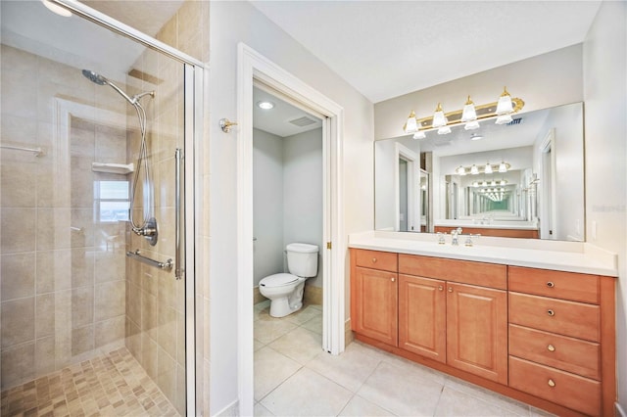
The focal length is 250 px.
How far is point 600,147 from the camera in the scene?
1.40 m

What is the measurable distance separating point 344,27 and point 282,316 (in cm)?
269

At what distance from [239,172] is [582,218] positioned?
2.21 meters

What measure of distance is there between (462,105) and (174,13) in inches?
87.9

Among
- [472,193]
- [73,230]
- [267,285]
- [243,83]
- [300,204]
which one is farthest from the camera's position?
[300,204]

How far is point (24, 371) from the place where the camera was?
1.52 m

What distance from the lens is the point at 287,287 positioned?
2652mm

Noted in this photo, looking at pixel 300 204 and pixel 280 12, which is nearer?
pixel 280 12

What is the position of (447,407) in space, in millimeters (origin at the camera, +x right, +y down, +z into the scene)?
(805, 1200, 1476)

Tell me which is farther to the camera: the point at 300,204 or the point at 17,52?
the point at 300,204

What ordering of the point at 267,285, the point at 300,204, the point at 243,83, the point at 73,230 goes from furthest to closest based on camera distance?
the point at 300,204 → the point at 267,285 → the point at 73,230 → the point at 243,83

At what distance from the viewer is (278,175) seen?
3.43 meters

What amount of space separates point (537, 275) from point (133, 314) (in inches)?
104

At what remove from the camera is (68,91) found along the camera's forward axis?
1556mm

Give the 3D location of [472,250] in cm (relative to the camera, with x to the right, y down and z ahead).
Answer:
(118, 31, 181)

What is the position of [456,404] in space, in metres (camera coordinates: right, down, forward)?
(0.87, 1.20, 1.50)

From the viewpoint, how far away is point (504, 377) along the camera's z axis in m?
1.50

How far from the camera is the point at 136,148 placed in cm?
162

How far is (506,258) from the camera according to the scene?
1.50 metres

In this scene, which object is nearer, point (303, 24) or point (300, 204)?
point (303, 24)

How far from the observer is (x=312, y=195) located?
10.4ft

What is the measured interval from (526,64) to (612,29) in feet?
2.18

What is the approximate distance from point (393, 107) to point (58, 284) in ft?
10.1
